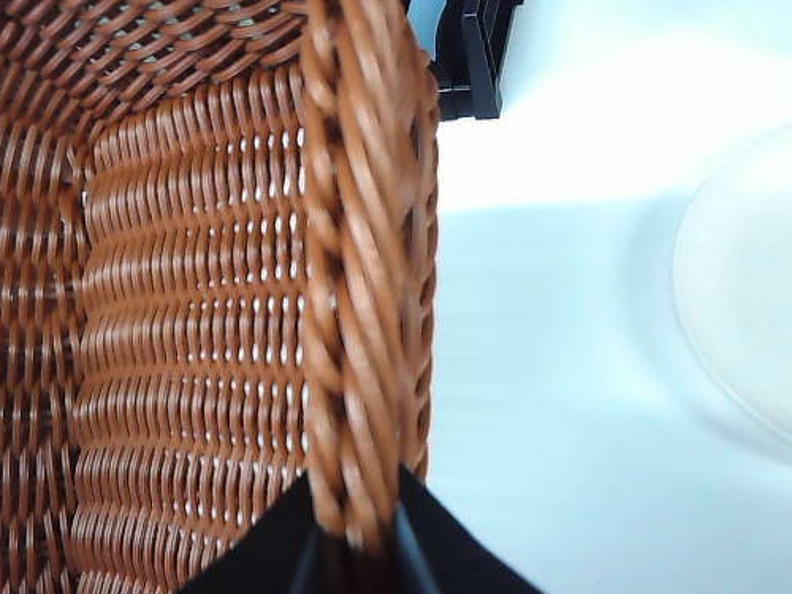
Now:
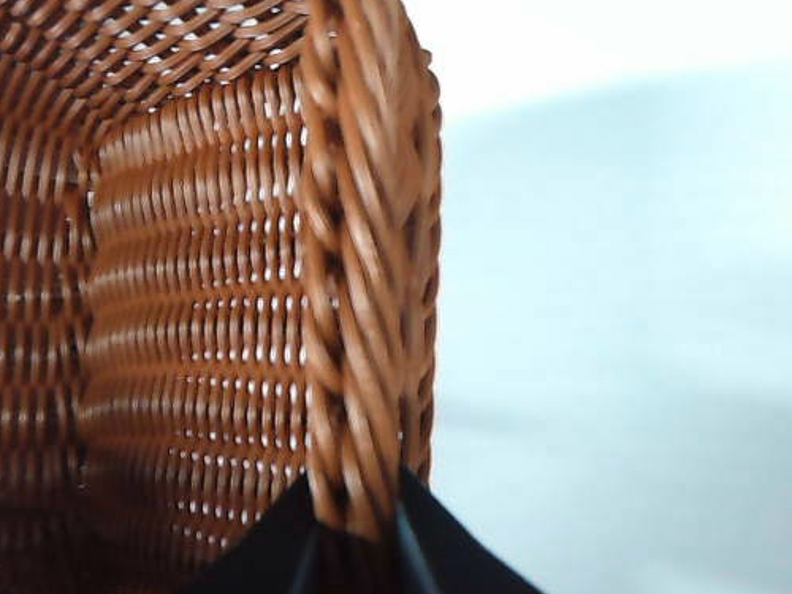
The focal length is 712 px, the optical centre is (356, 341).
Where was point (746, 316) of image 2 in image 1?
hidden
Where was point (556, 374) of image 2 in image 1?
hidden
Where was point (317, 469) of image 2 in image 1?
moved
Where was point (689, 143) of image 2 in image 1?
hidden
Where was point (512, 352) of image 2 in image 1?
hidden
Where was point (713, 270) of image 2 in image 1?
hidden
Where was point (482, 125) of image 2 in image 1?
hidden
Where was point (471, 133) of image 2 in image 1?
hidden
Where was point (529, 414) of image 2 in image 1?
hidden
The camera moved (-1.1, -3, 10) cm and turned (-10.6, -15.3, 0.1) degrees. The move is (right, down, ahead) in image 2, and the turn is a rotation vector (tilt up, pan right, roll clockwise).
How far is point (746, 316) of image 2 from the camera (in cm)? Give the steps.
In image 1: hidden, so can't triangulate
Estimated depth ≈ 27.2 cm
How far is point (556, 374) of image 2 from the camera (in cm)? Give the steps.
In image 1: hidden, so can't triangulate
Estimated depth ≈ 30.3 cm
